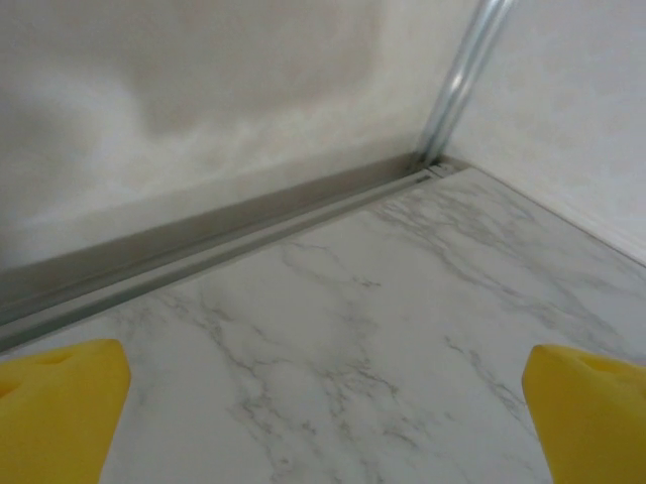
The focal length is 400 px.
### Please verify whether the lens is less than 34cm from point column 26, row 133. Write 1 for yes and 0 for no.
1

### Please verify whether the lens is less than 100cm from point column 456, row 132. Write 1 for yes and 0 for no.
1

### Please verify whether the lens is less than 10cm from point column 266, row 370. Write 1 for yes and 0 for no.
0

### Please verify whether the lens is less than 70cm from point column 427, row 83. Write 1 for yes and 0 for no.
1

